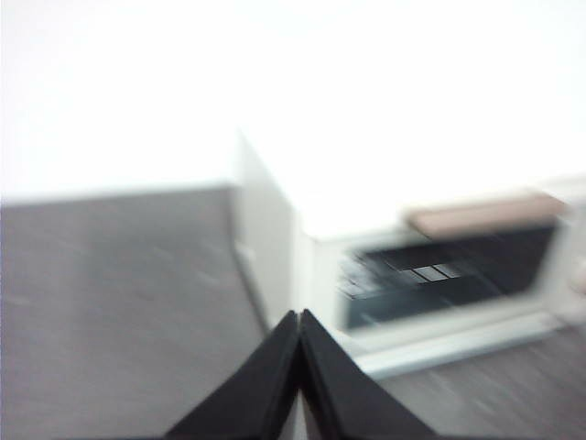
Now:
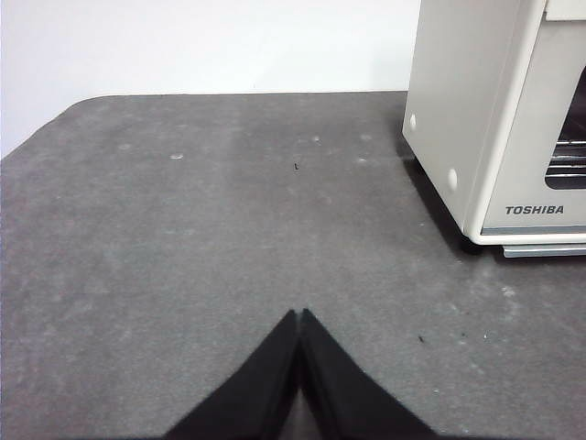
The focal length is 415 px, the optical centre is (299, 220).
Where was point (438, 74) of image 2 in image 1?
[252, 227]
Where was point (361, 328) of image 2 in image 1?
out of view
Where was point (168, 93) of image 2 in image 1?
out of view
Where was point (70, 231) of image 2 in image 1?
out of view
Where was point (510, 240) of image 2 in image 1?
hidden
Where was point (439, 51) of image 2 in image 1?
[251, 208]
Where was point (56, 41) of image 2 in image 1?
out of view
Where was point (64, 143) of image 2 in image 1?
out of view
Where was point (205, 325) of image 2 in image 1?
out of view
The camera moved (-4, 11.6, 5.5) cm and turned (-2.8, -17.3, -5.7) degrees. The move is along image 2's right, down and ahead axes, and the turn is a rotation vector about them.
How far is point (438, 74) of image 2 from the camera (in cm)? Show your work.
In image 1: (252, 227)
Lens distortion: small
Corrected for the turn = (252, 227) rotated by (2.8, 17.3, 5.7) degrees = (379, 208)
Shift in y = 208 − 74 = 134 px
Pixels from centre = 208 − 220 = -12 px
Depth = (focal length × move down − pixels from centre × move ahead) / shift = (415 × 11.6 − (-12) × 5.5) / 134 = (4814 − (-66)) / 134 = 4880 / 134 = 36.4 cm
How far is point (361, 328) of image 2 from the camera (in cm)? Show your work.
In image 1: out of view, so can't triangulate
Depth by eye ≈ 27.6 cm
